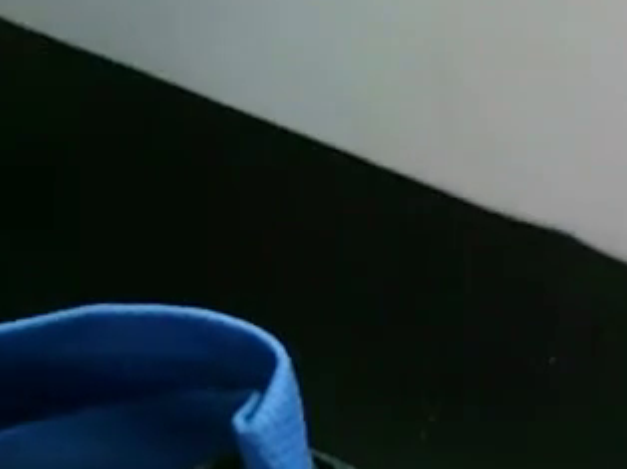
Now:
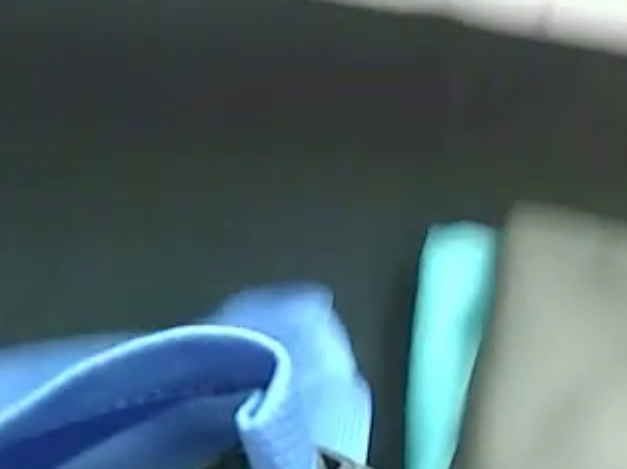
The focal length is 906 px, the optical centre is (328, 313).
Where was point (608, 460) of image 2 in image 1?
out of view
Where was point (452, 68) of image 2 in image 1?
[556, 302]
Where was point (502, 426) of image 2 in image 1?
out of view
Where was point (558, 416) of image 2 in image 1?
out of view
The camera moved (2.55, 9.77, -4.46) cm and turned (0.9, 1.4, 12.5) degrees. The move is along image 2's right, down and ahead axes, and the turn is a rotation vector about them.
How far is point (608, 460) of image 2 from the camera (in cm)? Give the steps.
In image 1: out of view, so can't triangulate
Estimated depth: about 27.3 cm
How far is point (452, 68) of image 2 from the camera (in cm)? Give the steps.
In image 1: (556, 302)
Lens distortion: small
Without the rotation = (556, 302) rotated by (-0.9, -1.4, -12.5) degrees = (526, 270)
Shift in y = 270 - 68 = 202 px
Pixels from centre = 270 - 313 = -43 px
Depth = (focal length * move down - pixels from centre * move ahead) / shift = (906 * 9.77 - (-43) * (-4.46)) / 202 = (8851.62 - 191.78) / 202 = 8659.84 / 202 = 42.9 cm
